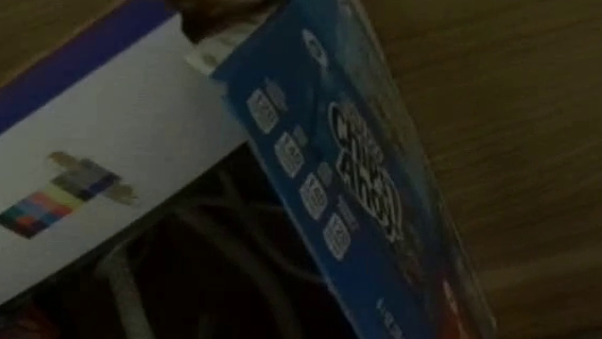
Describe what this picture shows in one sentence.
A dim, blurry view shows a blue Chips Ahoy! package beside a white and purple box with a multicolored design, with some cords in the dark gap between them.
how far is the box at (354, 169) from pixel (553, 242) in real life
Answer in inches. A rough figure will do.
9 inches
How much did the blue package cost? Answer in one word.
Unknown
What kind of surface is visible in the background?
The background is a brown surface that looks like wood grain.
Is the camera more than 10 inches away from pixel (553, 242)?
yes
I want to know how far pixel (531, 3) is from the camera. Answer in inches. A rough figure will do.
16 inches
